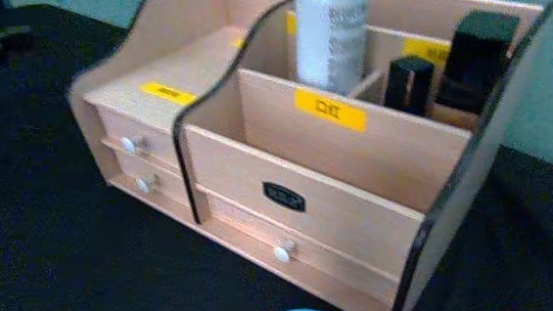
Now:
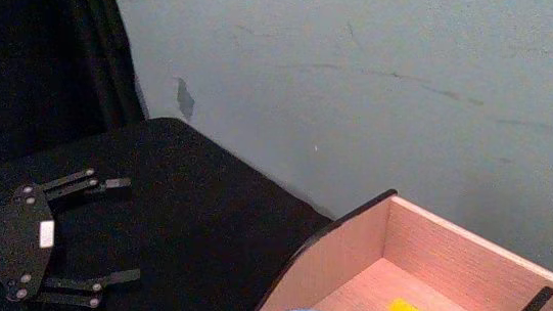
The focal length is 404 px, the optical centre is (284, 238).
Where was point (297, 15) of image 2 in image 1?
out of view
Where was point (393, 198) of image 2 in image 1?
out of view
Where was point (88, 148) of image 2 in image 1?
out of view
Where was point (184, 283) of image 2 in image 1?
hidden
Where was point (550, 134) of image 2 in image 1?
out of view
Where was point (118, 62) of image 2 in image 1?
out of view
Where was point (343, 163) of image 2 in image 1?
out of view
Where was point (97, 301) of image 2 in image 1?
out of view
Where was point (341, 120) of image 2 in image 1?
out of view
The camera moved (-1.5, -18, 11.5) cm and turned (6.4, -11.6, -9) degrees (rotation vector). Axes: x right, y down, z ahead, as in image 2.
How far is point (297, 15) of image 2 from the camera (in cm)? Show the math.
Match in image 1: out of view, so can't triangulate
Estimated depth ≈ 38.4 cm
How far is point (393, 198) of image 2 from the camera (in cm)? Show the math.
Match in image 1: out of view, so can't triangulate
Estimated depth ≈ 26.9 cm
